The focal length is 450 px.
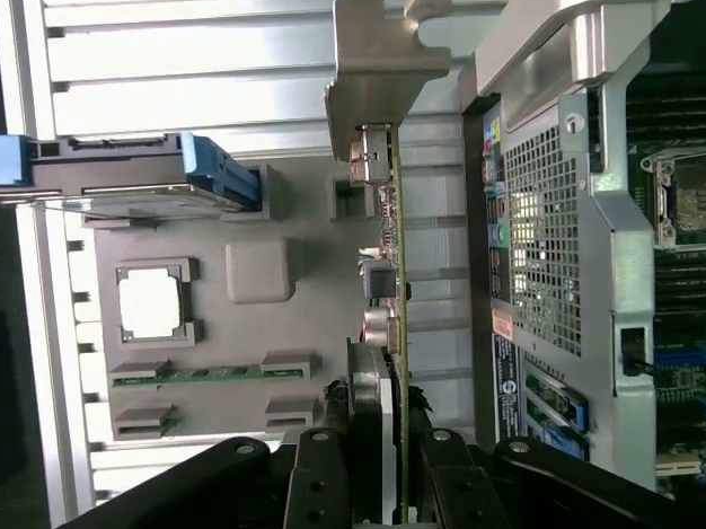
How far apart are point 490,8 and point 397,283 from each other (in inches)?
11.91

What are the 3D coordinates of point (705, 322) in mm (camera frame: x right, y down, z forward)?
(264, 43, 328)

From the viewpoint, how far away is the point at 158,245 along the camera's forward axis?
33.4cm

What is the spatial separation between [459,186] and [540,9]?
159 millimetres

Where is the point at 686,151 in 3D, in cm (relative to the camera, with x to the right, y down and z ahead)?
(24.4, -8.2, 32.1)

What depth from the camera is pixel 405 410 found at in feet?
0.386

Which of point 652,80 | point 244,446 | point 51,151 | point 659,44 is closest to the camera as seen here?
point 244,446

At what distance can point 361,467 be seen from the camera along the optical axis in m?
0.117

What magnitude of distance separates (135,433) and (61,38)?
0.979 ft

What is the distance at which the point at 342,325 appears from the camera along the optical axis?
1.122ft

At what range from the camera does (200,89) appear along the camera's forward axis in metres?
0.336

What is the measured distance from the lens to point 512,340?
0.292 meters

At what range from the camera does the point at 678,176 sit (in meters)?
0.322

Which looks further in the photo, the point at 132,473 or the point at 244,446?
the point at 132,473

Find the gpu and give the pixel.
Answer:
(387,252)

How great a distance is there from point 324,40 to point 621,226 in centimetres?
25.5

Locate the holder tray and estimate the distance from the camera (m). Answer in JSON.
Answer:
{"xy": [254, 319], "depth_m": 0.340}

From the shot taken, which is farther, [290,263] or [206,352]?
[206,352]

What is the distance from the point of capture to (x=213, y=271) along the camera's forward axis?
0.336 metres
